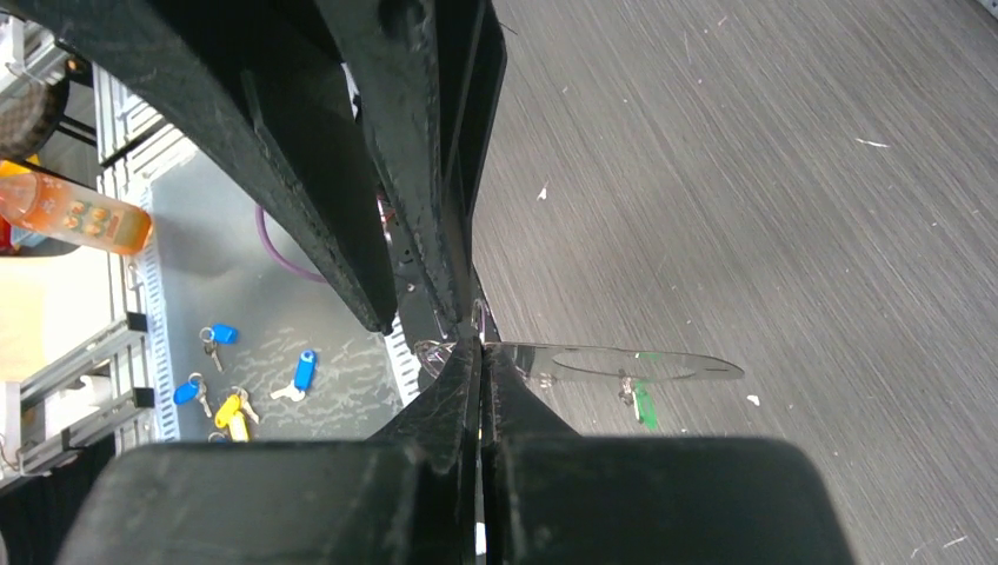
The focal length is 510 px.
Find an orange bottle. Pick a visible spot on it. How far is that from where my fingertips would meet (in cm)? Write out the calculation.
Where the fingertips would meet: pixel (482, 350), depth ~ 14.9 cm
Orange bottle: pixel (50, 206), depth ~ 65.4 cm
Forward = object depth - fingertip depth = 65.4 - 14.9 = 50.5 cm
Right of the fingertips ~ -57.3 cm
Down from the fingertips ~ -12.5 cm
Distance = sqrt(forward**2 + right**2 + down**2) = sqrt(50.5**2 + (-57.3)**2 + (-12.5)**2) = 77.4 cm
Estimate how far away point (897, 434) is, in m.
0.383
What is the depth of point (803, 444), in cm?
40.5
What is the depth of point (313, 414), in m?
0.591
